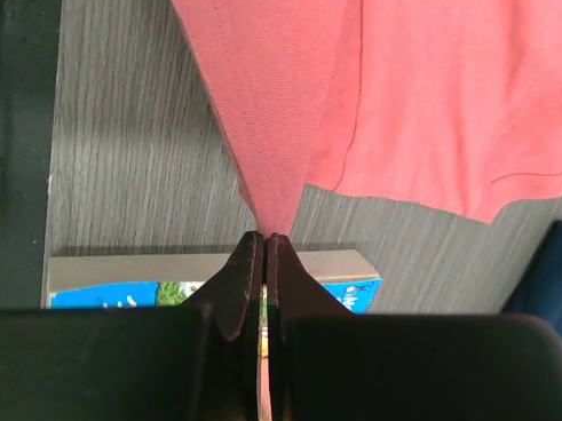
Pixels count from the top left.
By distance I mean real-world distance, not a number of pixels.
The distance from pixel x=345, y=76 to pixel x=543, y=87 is 165 mm.
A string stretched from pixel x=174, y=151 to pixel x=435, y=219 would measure 209 mm.
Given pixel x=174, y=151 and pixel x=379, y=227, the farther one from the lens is pixel x=379, y=227.
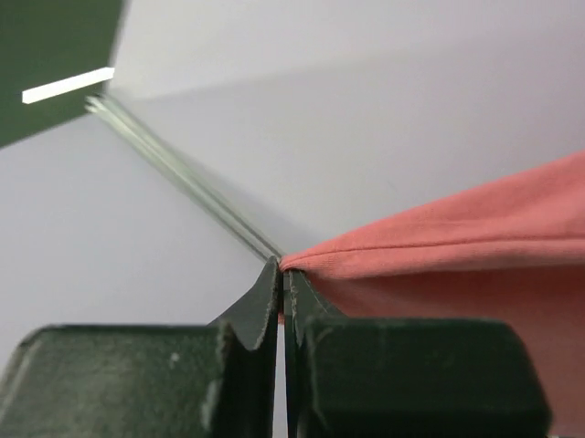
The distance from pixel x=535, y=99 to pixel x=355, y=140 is 201 mm.
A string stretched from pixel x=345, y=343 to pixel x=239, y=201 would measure 620 mm.
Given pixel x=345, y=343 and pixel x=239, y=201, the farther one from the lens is pixel x=239, y=201.
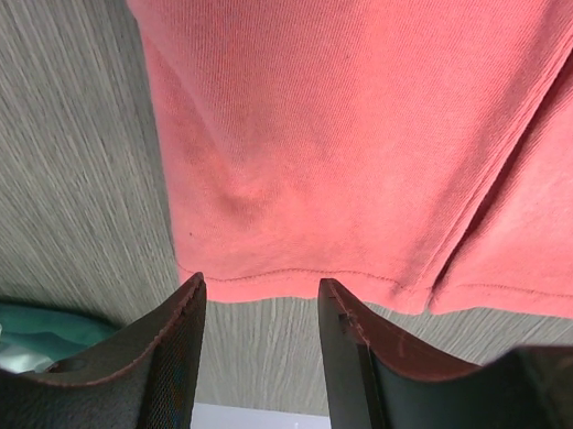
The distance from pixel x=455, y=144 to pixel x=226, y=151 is 80 mm.
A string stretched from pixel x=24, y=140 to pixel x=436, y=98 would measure 153 mm.
